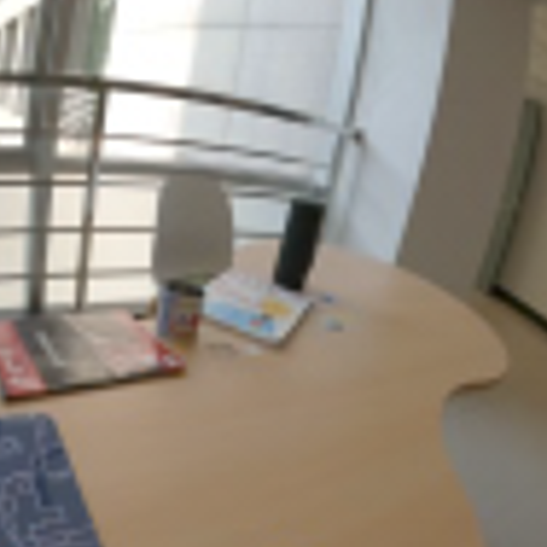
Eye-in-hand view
> What distance is the flat book seen at column 43, row 352 from the camera at? In feet, please.
2.2 feet.
> does the surface at column 538, row 148 sit further than 20 feet away from the lens
No.
> Given 5 feet, is the wooden table seen at column 305, row 456 nearer the camera than that?
Yes.
> depth check: the surface at column 369, row 241 vs the surface at column 514, row 282, which is farther
The surface at column 514, row 282.
> i need the depth for the surface at column 474, row 468
In feet, please.
6.9 feet.
> Distance of the surface at column 200, row 32 from the lens? In feet, please.
7.7 feet.
